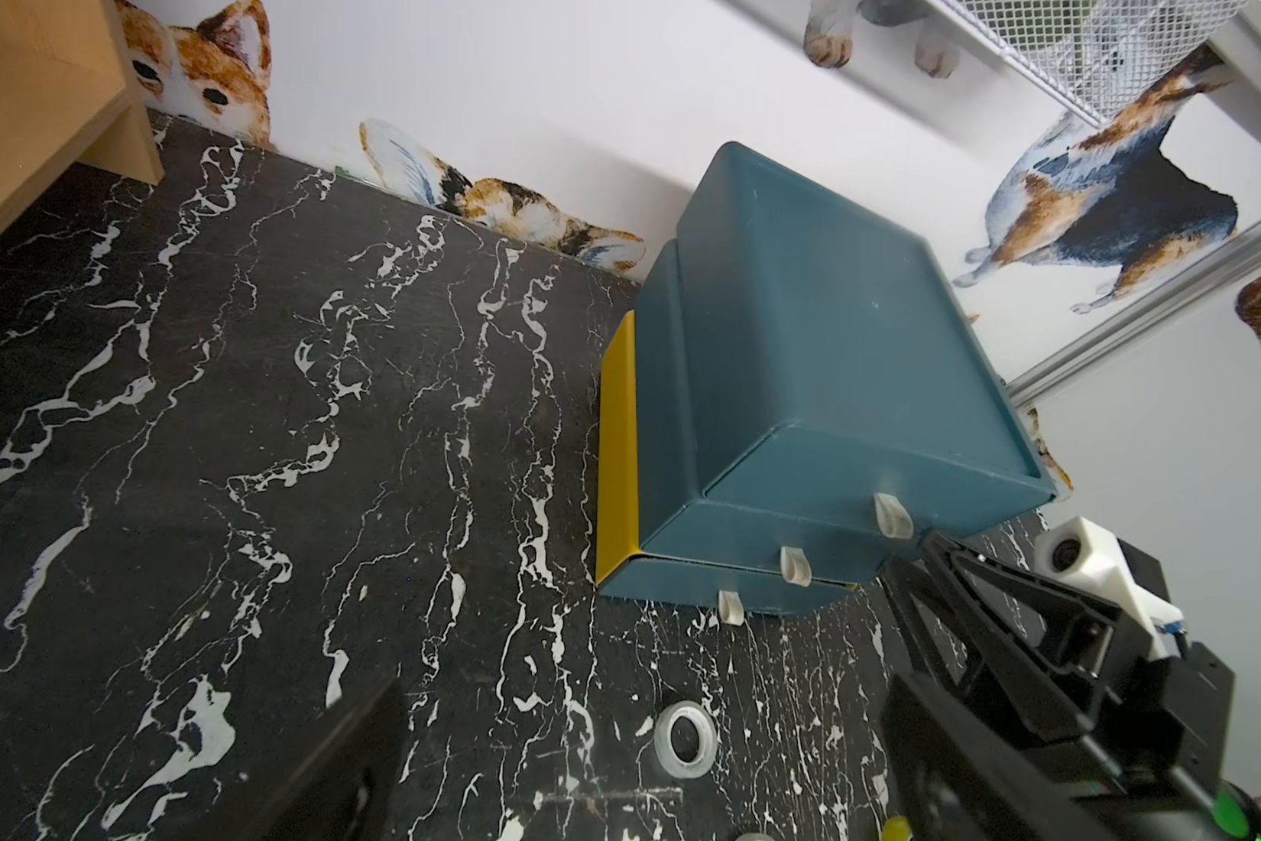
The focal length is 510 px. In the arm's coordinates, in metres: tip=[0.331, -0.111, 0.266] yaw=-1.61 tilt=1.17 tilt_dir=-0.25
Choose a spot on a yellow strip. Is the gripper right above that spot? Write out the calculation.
Yellow strip: pixel (616, 401)
Where the gripper would land: (438, 787)
Gap right in the picture ≈ 0.072 m
Gap up in the picture ≈ 0.236 m
Picture right, in the arm's axes = (cos(yaw), sin(yaw)) = (cos(-1.61), sin(-1.61)) = (-0.039, -0.999)
Picture up, in the arm's axes = (-sin(yaw), cos(yaw)) = (0.999, -0.039)
Move = gap right × picture right + gap up × picture up = 0.072 × (-0.039, -0.999) + 0.236 × (0.999, -0.039) = (0.233, -0.081) m
Target = tip + move = (0.331, -0.111) + (0.233, -0.081) = (0.564, -0.192) m
Length of the move = √(0.233² + (-0.081)²) = 0.247 m
Lined up (within 0.02 m)? 0.247 ≥ 0.02, so no
